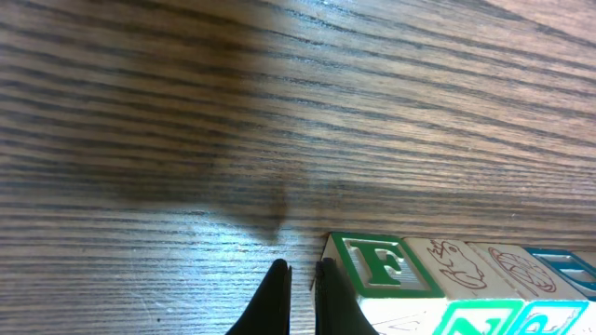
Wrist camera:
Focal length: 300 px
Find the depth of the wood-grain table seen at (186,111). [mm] 81 mm
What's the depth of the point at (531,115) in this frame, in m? 0.104 m
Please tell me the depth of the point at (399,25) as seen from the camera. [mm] 82 mm
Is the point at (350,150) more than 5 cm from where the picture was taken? Yes
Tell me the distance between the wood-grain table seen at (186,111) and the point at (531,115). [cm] 11.3 cm
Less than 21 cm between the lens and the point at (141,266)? Yes
